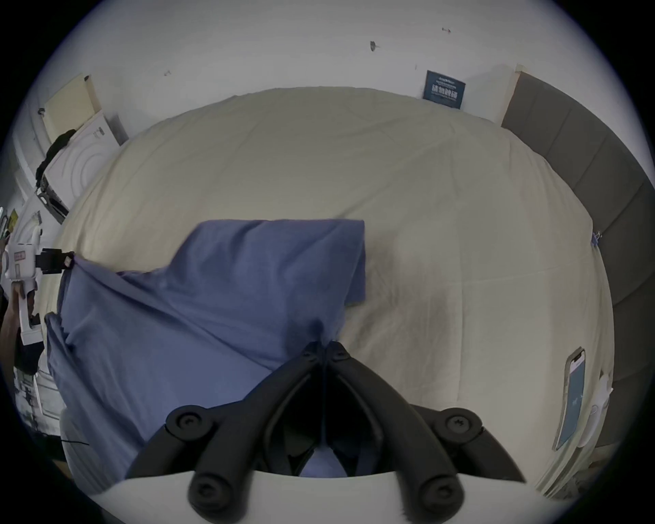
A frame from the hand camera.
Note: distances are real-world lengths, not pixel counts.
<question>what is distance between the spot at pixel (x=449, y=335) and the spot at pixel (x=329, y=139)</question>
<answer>about 11.3 inches</answer>
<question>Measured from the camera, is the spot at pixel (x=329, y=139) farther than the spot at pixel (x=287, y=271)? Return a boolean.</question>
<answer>true</answer>
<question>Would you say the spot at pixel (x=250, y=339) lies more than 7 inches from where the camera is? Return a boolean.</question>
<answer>false</answer>
